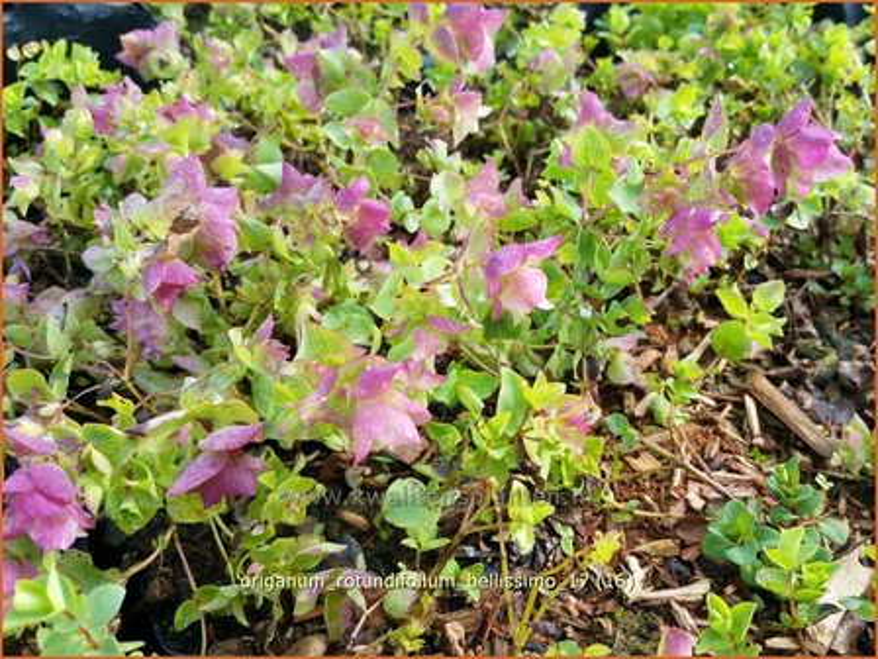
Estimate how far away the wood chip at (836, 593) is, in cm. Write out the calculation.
Edge pixels: (865, 546), (823, 654)
True span ~ 3.5 cm
Apparent span = sqrt((865 - 823)**2 + (654 - 546)**2) = 116 px
Focal length ~ 800 px
Distance from the camera = focal length * true span / apparent span = 800 * 3.5 / 116 = 24.1 cm
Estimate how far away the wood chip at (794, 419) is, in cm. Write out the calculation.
Edge pixels: (747, 375), (833, 454)
True span ~ 4.2 cm
Apparent span = sqrt((833 - 747)**2 + (454 - 375)**2) = 117 px
Distance from the camera = focal length * true span / apparent span = 800 * 4.2 / 117 = 28.7 cm
